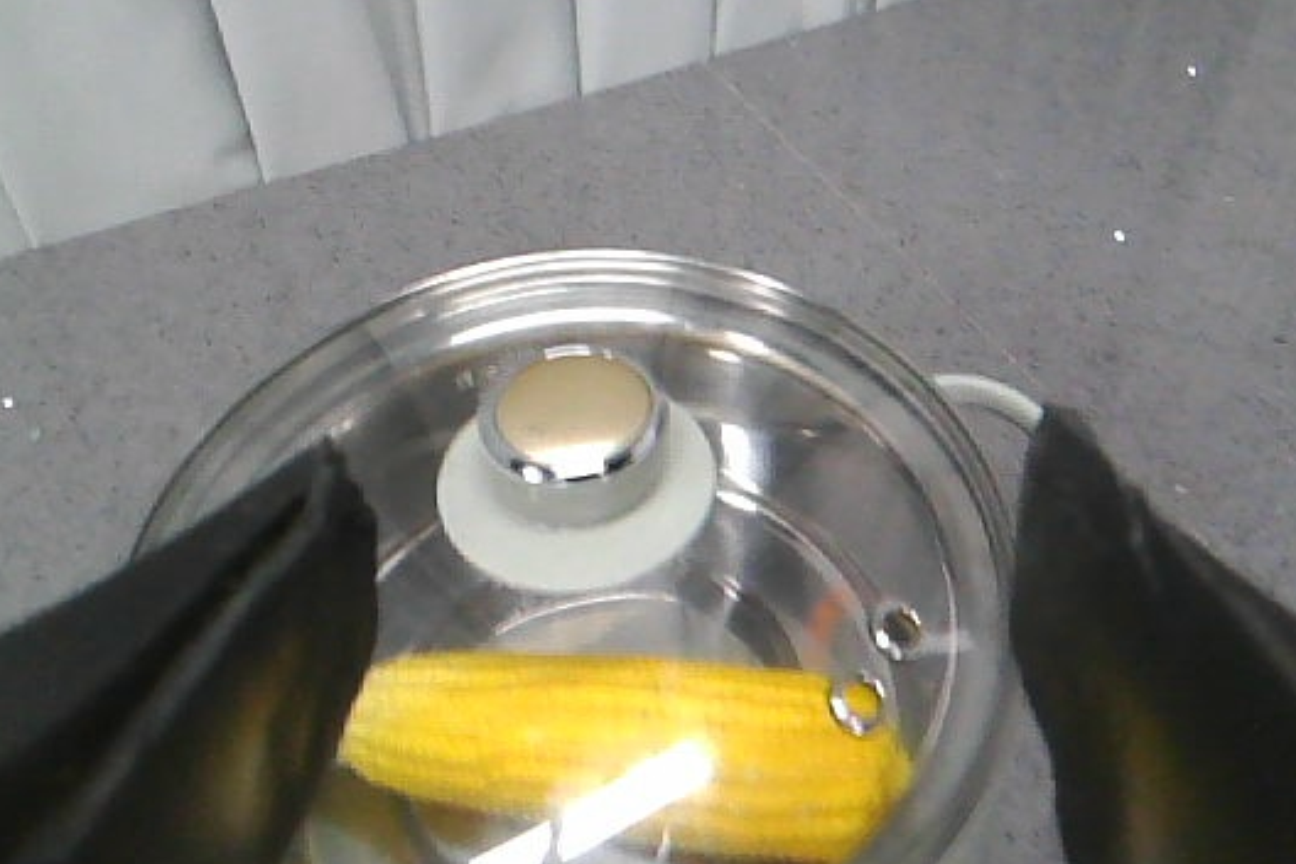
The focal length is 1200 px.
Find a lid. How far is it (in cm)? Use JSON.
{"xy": [688, 671], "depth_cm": 34.7}
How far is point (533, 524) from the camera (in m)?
0.29
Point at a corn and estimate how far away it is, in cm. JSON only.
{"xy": [727, 762], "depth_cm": 32.4}
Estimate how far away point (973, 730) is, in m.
0.29
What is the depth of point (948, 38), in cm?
79.4
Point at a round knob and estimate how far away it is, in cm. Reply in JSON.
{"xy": [573, 423], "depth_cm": 28.7}
